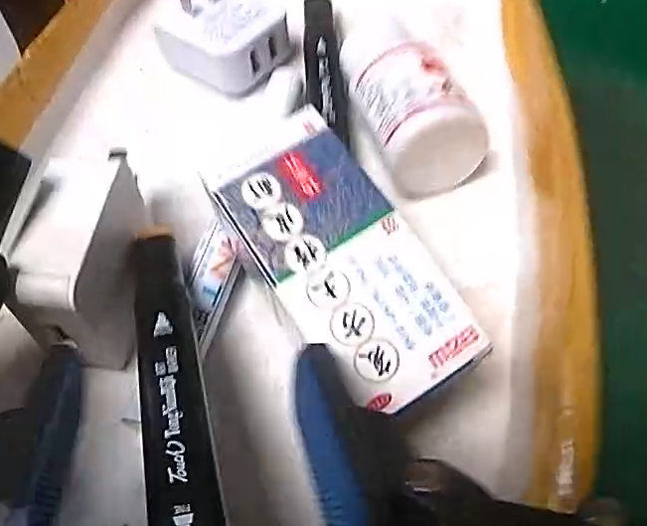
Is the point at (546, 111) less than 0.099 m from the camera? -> No
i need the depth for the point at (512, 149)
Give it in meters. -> 0.206 m
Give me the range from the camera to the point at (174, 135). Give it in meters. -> 0.223 m
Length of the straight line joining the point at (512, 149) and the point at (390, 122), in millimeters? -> 53 mm
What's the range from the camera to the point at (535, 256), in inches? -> 6.7 in
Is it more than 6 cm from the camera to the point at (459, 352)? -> Yes
